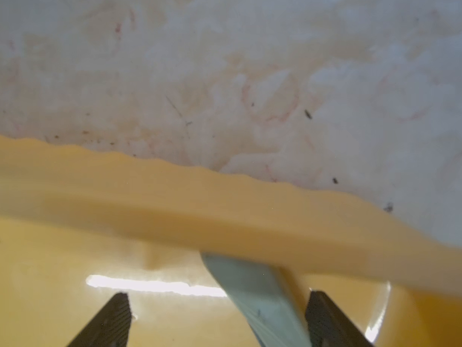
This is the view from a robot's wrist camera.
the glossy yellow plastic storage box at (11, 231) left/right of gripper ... Left
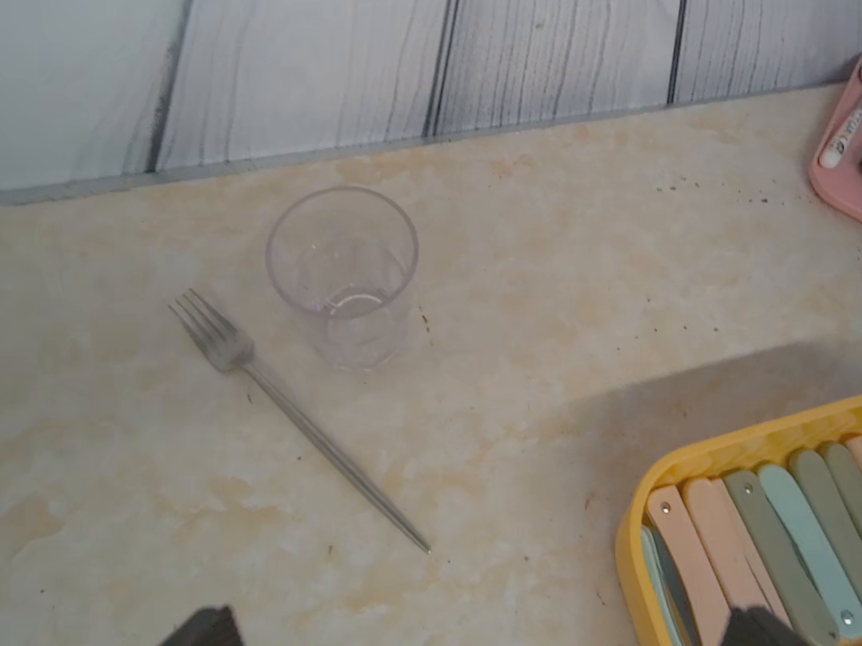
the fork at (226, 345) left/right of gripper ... Left
